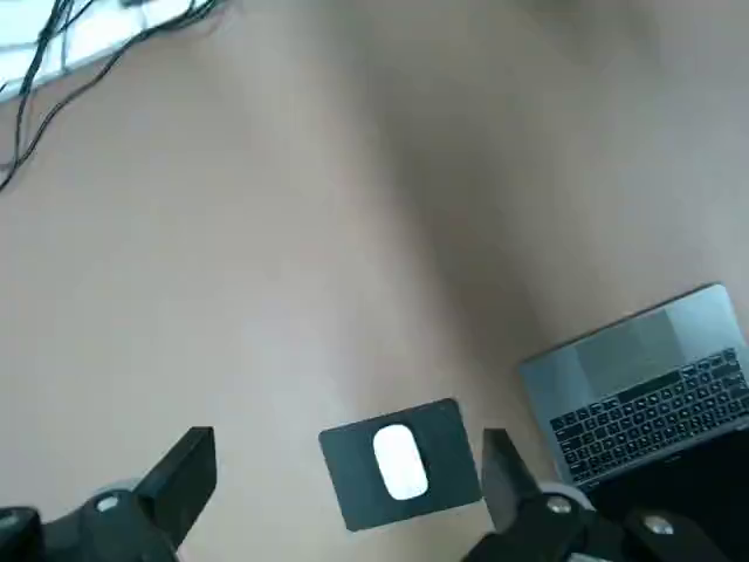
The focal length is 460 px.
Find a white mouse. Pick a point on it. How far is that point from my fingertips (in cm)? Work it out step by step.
Where the fingertips would meet: at (352, 434), depth: about 15.6 cm
White mouse: at (398, 459), depth: about 65.4 cm
Forward = object depth - fingertip depth = 65.4 - 15.6 = 49.8 cm
Right of the fingertips: about 4.0 cm
Down from the fingertips: about 19.8 cm
Straight-line distance = sqrt(forward^2 + right^2 + down^2) = sqrt(49.8^2 + 4.0^2 + 19.8^2) = 53.7 cm
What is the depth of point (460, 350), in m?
0.641
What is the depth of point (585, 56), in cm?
59.7
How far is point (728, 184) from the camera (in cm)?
60.8
